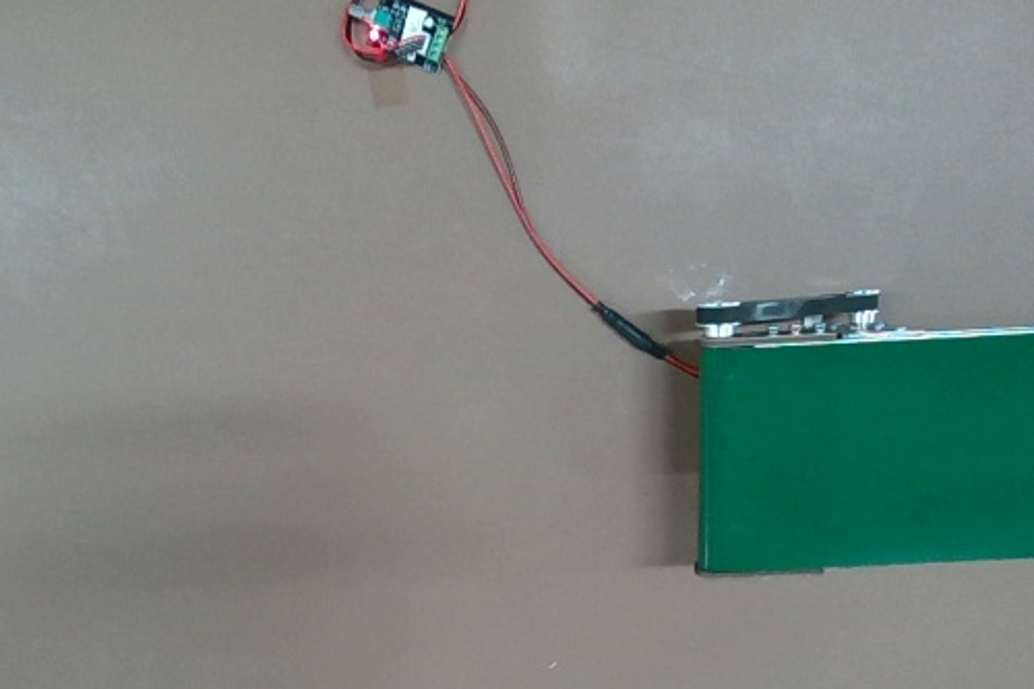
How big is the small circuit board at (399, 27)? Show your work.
Real size ≈ 4.9 cm
Edge pixels: (371, 16), (444, 45)
Size in pixels = √((444 − 371)² + (45 − 16)²) = 79 px
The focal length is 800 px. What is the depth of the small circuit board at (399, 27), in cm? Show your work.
Distance = focal length × real size / size in pixels = 800 × 4.9 / 79 = 49.6 cm
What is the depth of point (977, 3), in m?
0.500
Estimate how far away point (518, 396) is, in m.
0.574
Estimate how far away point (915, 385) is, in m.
0.491
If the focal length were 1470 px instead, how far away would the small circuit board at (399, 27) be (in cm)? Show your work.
Distance = focal length × real size / size in pixels = 1470 × 4.9 / 79 = 91.2 cm
